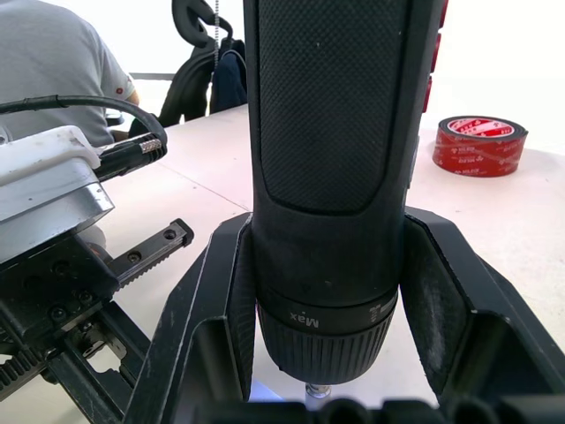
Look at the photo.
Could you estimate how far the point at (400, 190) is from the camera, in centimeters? Approximately 6.9 cm.
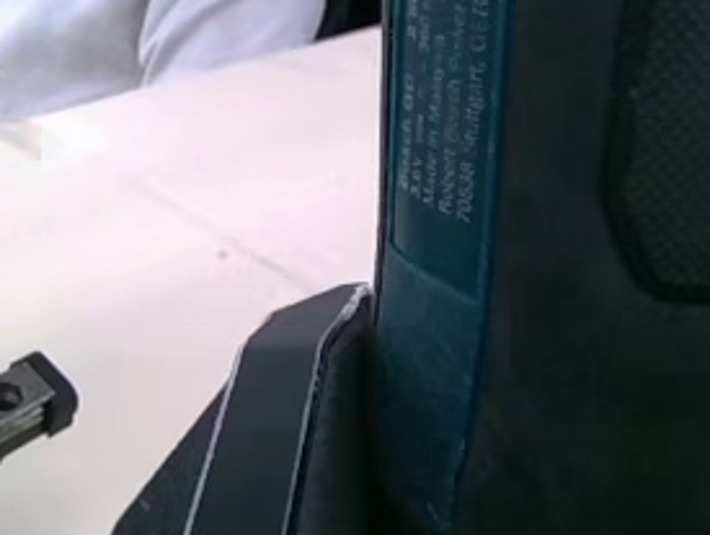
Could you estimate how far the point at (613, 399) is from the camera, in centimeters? Approximately 6.8 cm.
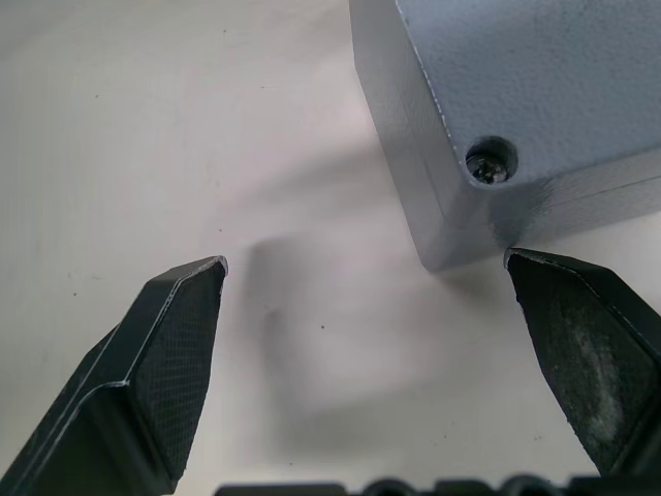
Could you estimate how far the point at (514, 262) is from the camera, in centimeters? Approximately 9.3 cm.
